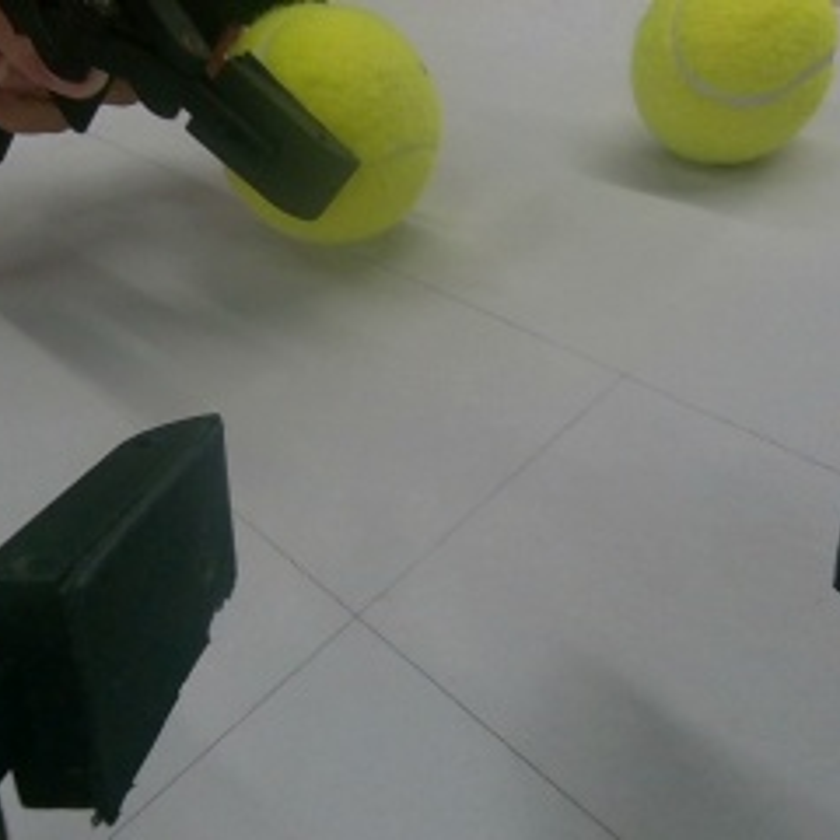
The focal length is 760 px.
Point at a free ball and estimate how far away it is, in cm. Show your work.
Position in the image: (736, 68)
Endpoints: (631, 82), (831, 82)
Size in the image = 831 - 631 = 200 px
Actual size ~ 6.2 cm
Depth = focal length * actual size / size in the image = 760 * 6.2 / 200 = 23.6 cm
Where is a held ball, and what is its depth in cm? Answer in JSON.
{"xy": [362, 106], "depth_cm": 20.3}
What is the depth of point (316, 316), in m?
0.231
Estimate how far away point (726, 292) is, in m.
0.219
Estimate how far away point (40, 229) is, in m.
0.290
